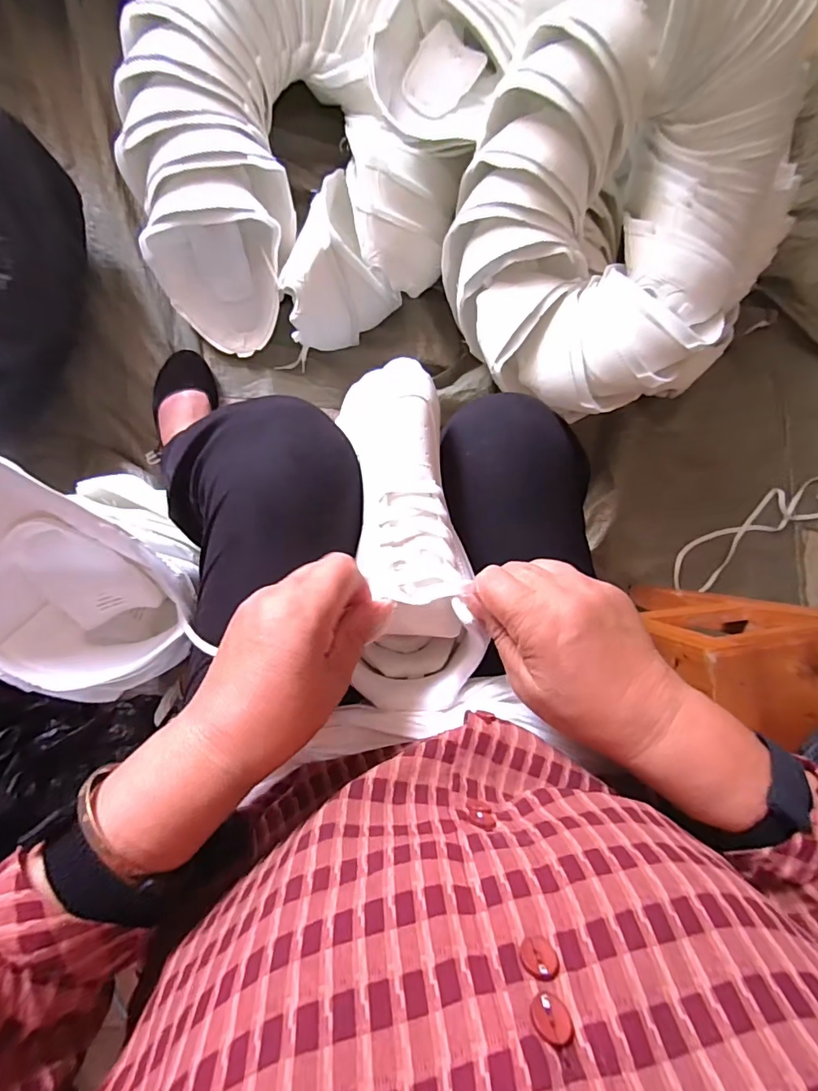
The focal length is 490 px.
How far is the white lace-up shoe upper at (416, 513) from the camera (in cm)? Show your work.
Opposite edges: (400, 358), (422, 710)
Actual span ≈ 25.8 cm
Span in the image = √((422 − 400)² + (710 − 358)²) = 353 px
Depth = focal length × actual span / span in the image = 490 × 25.8 / 353 = 35.8 cm
